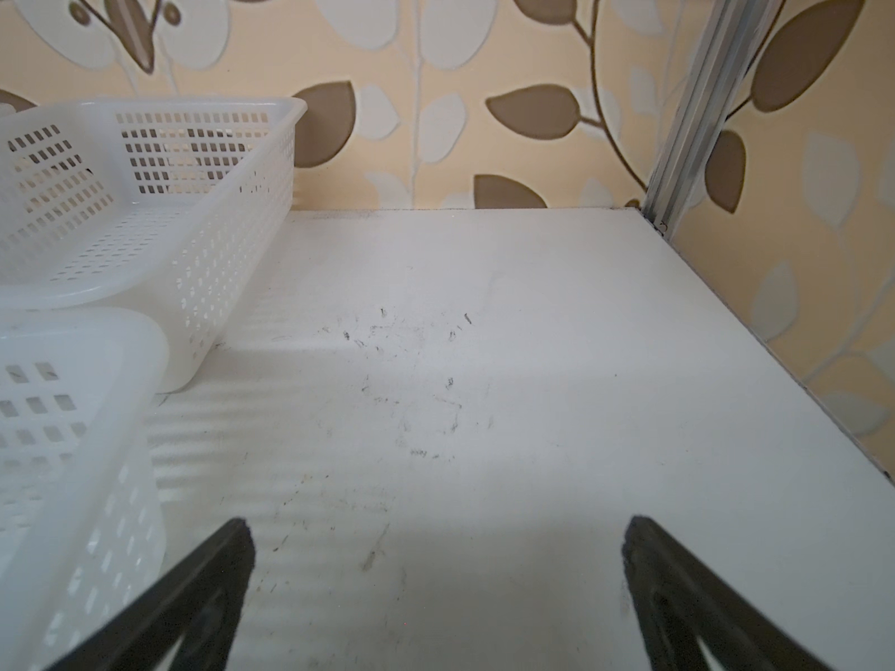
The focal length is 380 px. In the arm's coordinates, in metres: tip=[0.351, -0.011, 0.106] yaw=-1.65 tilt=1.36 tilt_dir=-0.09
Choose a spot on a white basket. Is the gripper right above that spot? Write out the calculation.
White basket: at (20, 395)
Where the gripper would land: (429, 651)
Gap right in the picture ~ -0.152 m
Gap up in the picture ~ 0.052 m
Picture right, in the arm's axes = (cos(yaw), sin(yaw)) = (cos(-1.65), sin(-1.65)) = (-0.079, -0.997)
Picture up, in the arm's axes = (-sin(yaw), cos(yaw)) = (0.997, -0.079)
Move = gap right * picture right + gap up * picture up = -0.152 * (-0.079, -0.997) + 0.052 * (0.997, -0.079) = (0.064, 0.147) m
Target = tip + move = (0.351, -0.011) + (0.064, 0.147) = (0.415, 0.136) m
Distance to move = sqrt(0.064**2 + 0.147**2) = 0.160 m
Lined up (within 0.02 m)? 0.160 >= 0.02, so no
